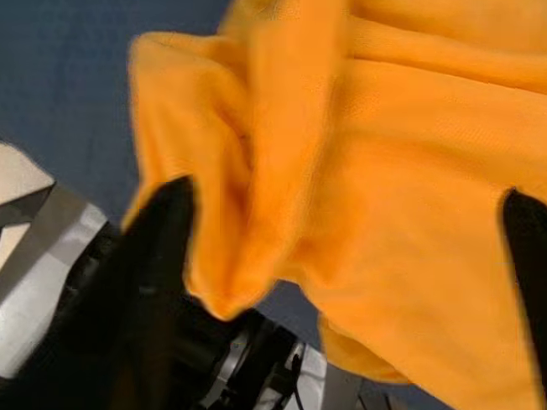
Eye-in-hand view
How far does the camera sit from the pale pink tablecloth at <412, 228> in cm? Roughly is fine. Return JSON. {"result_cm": null}
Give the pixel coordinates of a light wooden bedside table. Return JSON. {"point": null}
